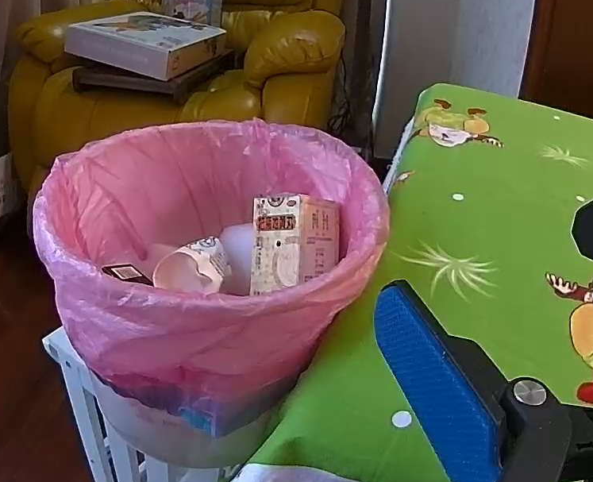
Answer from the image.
Would you say the spot at pixel (168,321) lies more than 5 inches from where the camera is?
A: No
B: Yes

B

The spot at pixel (583,298) or the spot at pixel (444,364), which one's closer?
A: the spot at pixel (444,364)
B: the spot at pixel (583,298)

A

Work out how far the spot at pixel (481,273) is from the spot at pixel (245,191).
A: 8.7 inches
B: 18.2 inches

A

the camera and the spot at pixel (302,210) less than 30 inches apart?
A: No
B: Yes

B

So how far away from us is the spot at pixel (334,114) in this picture?
A: 164.9 inches
B: 77.8 inches

B

Between the spot at pixel (245,191) and the spot at pixel (481,273), which is further from where the shot was taken?
A: the spot at pixel (481,273)
B: the spot at pixel (245,191)

B

From the spot at pixel (444,364), how far is the spot at pixel (583,298)?
A: 21.2 inches
B: 11.8 inches

B

